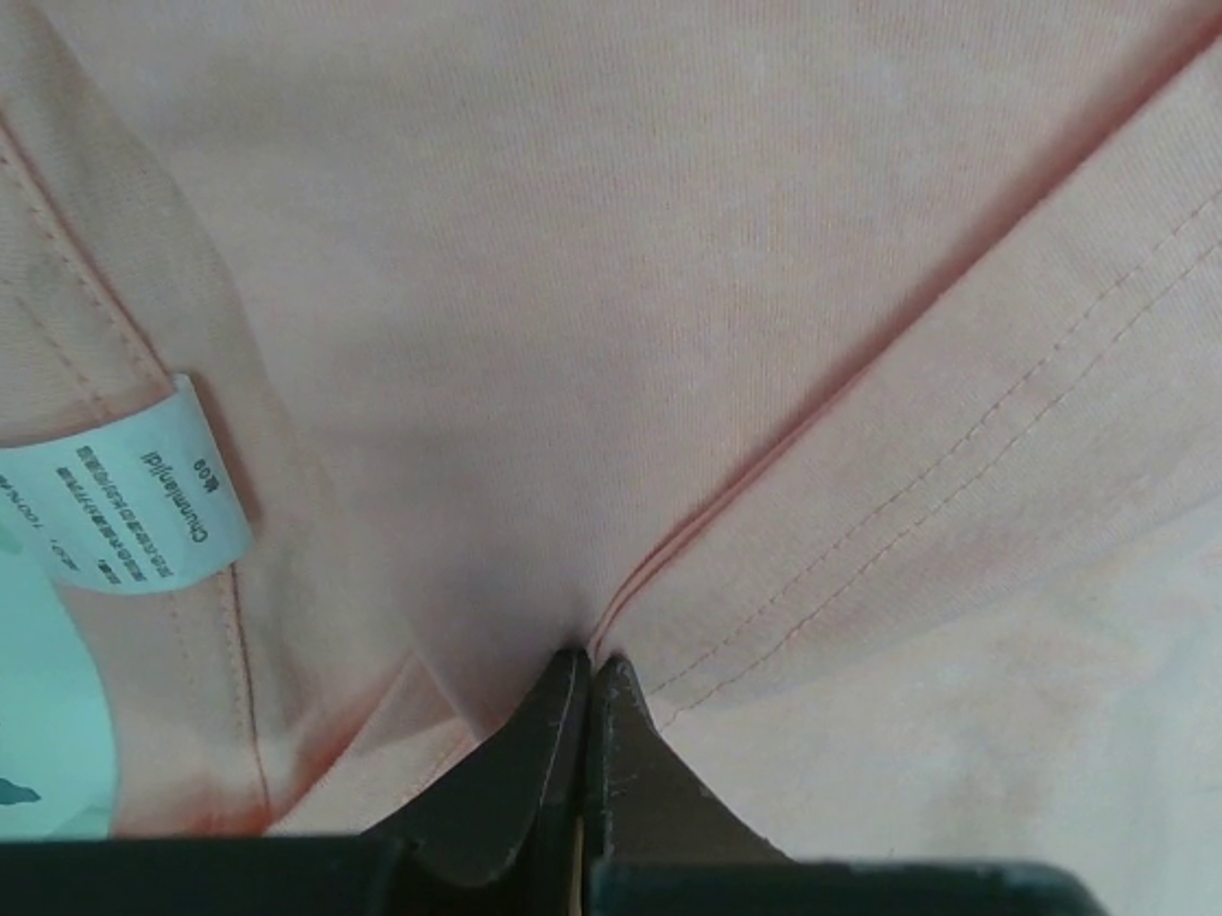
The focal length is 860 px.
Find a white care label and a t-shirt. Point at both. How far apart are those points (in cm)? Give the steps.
White care label: at (125, 486), depth ≈ 11.1 cm
T-shirt: at (803, 263), depth ≈ 11.4 cm
Gap across the image ≈ 9.4 cm
Depth gap = 11.4 - 11.1 = 0.3 cm
Distance = √(gap across the image² + depth gap²) = √(9.4² + 0.3²) = 9.4 cm
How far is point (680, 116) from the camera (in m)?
0.101
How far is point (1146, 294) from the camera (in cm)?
11.8
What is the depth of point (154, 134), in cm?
9.5
